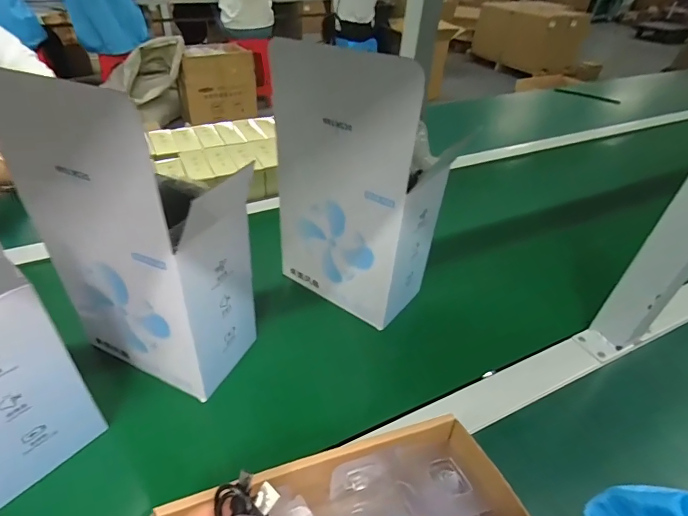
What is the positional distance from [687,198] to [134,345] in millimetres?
528

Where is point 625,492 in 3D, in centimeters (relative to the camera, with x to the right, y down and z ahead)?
(18.2, 15.3, 28.4)

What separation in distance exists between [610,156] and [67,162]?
0.66m

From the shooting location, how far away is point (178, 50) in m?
2.45

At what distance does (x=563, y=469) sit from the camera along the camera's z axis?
51.6cm

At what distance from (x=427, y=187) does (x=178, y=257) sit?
246 mm

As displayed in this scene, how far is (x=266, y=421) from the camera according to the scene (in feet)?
2.33

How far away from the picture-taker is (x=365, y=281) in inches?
18.43

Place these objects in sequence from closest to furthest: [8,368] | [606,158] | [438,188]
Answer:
[8,368] → [438,188] → [606,158]

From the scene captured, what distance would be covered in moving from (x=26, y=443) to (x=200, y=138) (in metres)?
0.57

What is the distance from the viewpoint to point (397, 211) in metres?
0.39

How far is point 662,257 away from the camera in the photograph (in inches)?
16.51

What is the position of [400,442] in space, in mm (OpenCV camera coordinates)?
(43, 146, 329)

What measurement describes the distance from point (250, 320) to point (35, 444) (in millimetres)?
209

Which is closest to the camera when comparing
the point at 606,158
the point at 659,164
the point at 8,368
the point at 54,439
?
the point at 8,368

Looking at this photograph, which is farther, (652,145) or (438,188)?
(652,145)

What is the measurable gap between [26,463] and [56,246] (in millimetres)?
180

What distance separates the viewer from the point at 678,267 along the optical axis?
1.363 ft

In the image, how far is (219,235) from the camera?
0.33m

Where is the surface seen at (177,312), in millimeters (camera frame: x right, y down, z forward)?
(-138, 45, 328)

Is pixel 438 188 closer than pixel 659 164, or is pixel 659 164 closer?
pixel 438 188

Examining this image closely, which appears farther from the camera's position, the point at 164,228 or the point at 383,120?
the point at 383,120

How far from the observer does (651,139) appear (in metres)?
0.52
